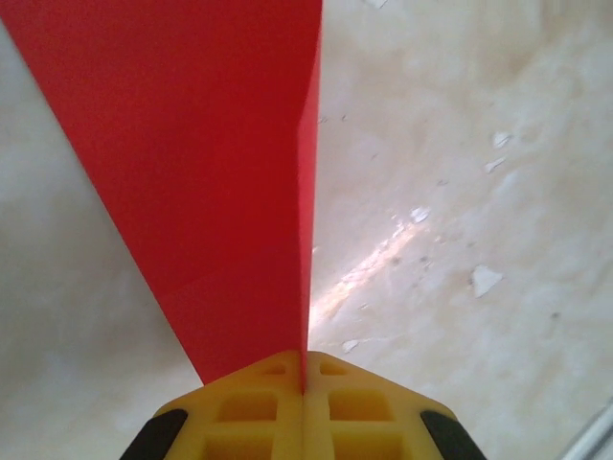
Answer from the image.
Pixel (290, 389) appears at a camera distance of 3 in.
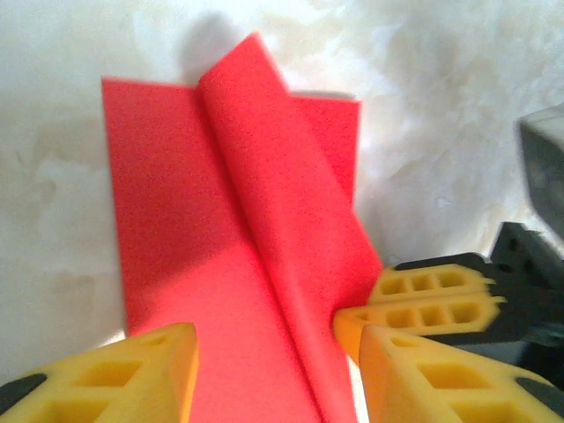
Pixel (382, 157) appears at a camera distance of 6 in.
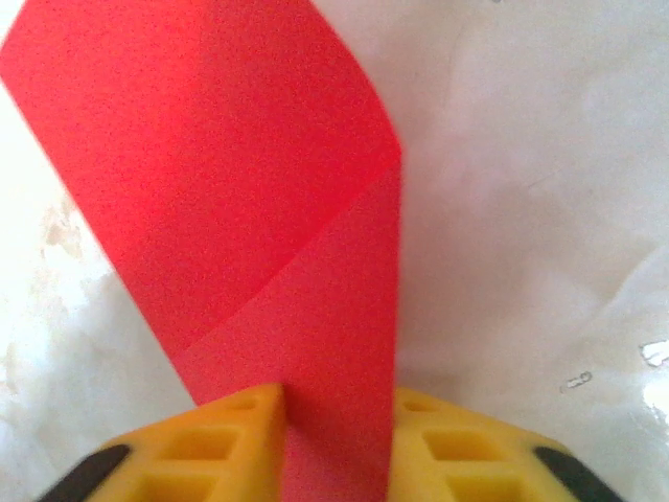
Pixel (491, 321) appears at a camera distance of 4 in.
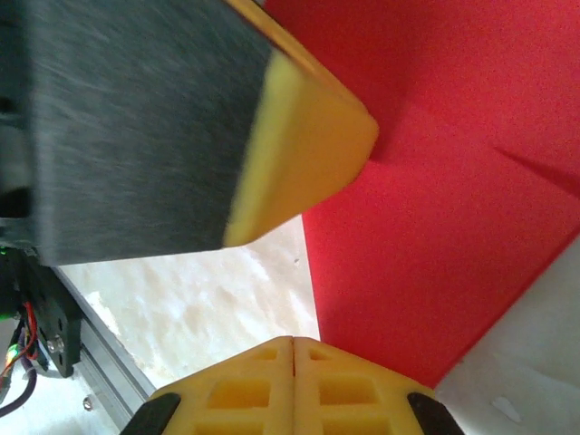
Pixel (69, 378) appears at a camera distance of 11 in.
